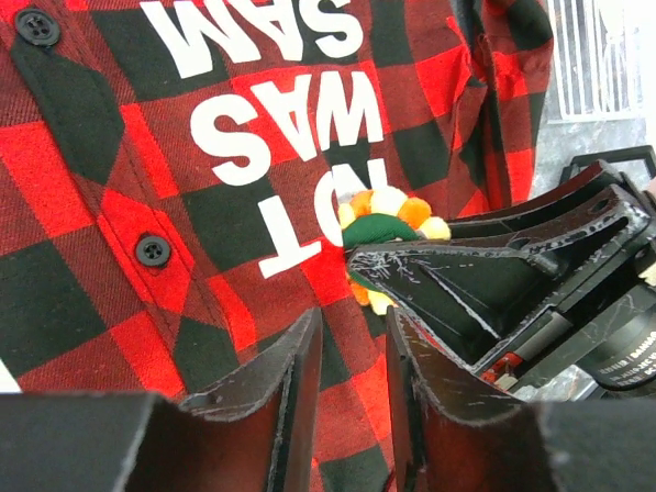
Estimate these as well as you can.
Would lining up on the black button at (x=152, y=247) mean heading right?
Nope
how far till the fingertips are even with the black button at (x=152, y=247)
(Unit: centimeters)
That'd be 3.1cm.
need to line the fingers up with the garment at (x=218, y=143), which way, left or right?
Left, that's it.
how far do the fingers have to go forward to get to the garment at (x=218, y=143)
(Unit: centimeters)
Estimated 7.6cm.
